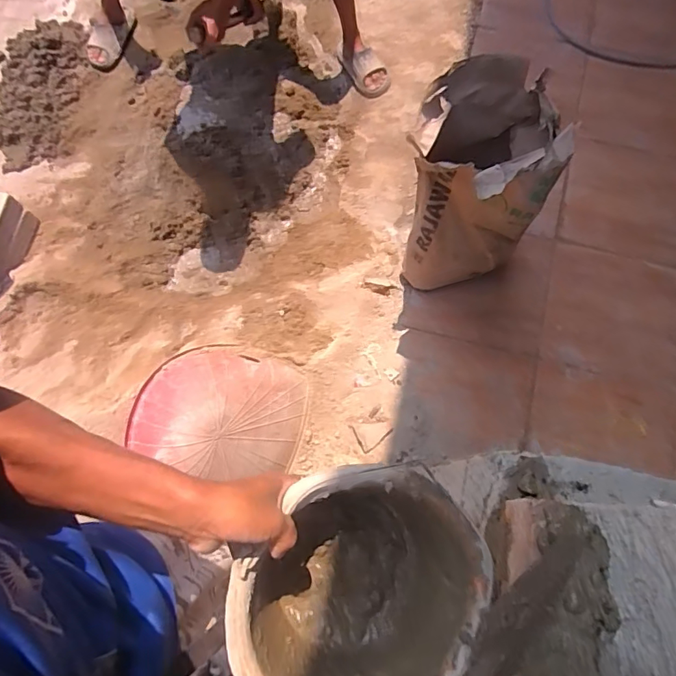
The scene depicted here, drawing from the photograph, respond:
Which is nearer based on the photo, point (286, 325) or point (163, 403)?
point (163, 403)

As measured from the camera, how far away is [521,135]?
110.4 centimetres

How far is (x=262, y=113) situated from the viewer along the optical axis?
5.312ft

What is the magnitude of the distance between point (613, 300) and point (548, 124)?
0.64 meters

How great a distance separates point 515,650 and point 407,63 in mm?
1776

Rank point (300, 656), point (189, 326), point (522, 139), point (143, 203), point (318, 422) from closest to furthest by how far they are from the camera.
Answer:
point (300, 656), point (522, 139), point (318, 422), point (189, 326), point (143, 203)

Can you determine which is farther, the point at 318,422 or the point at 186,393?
the point at 318,422

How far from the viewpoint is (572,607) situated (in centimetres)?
41.9

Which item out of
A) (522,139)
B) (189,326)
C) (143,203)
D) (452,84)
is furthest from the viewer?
(143,203)

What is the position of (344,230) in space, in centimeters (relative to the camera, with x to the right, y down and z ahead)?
(2.1, -35.1, 157.7)

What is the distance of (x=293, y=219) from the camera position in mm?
1646

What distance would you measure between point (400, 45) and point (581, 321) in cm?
119.1

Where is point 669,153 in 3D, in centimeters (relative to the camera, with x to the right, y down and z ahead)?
(102.6, -57.1, 150.3)

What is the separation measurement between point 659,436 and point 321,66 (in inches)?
64.24

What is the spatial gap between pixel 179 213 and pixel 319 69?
0.72 metres

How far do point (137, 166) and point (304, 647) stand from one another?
160.9cm

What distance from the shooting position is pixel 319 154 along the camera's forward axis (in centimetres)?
166.6

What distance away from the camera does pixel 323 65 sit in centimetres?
179.2

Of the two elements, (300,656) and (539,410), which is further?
(539,410)

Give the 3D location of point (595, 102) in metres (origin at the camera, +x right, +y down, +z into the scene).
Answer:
(0.817, -0.749, 1.541)

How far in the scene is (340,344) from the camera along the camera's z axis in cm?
135.0

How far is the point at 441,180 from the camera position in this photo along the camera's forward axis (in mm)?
1122

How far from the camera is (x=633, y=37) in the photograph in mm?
1594
